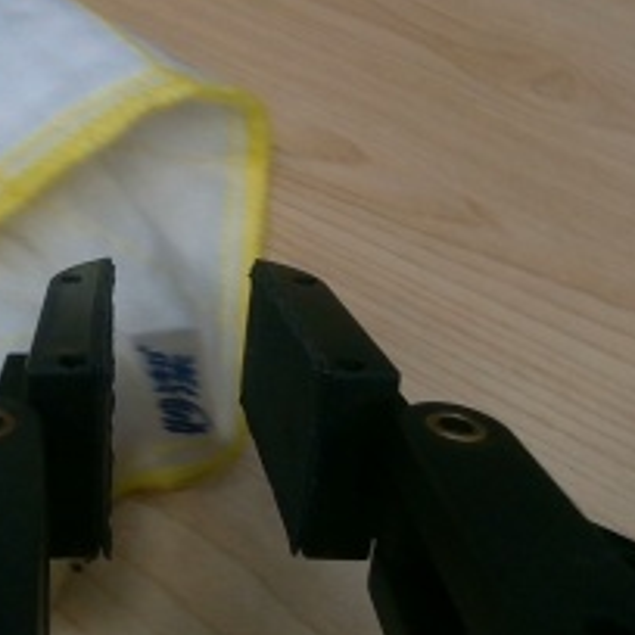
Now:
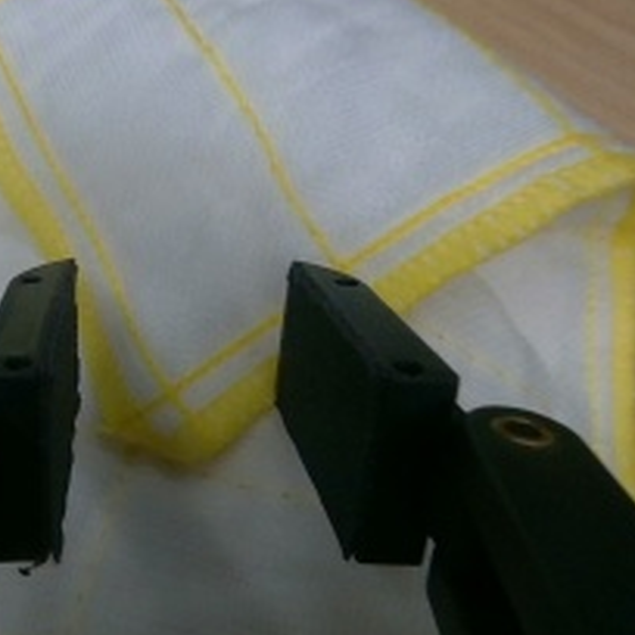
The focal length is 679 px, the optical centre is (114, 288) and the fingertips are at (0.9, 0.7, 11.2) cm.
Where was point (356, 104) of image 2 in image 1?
[7, 63]
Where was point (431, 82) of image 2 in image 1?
[63, 44]
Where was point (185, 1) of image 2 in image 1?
out of view
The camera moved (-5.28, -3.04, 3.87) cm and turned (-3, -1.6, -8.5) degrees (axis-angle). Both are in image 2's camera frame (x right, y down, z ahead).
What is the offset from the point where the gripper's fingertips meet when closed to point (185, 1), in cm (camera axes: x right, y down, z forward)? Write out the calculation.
Match in image 1: out of view, so can't triangulate
Depth ≈ 14.3 cm
Right of the camera = (x - centre x) · depth / focal length = (185 - 114) · 14.3 / 679 = 1.5 cm
Down from the camera = (y - centre y) · depth / focal length = (1 - 288) · 14.3 / 679 = -6.0 cm
Offset = (right, down, depth) - fingertips = (1.5, -6.0, 14.3) - (0.9, 0.7, 11.2) = (0.6, -6.7, 3.1) cm
Is that point where the fingertips would close? no
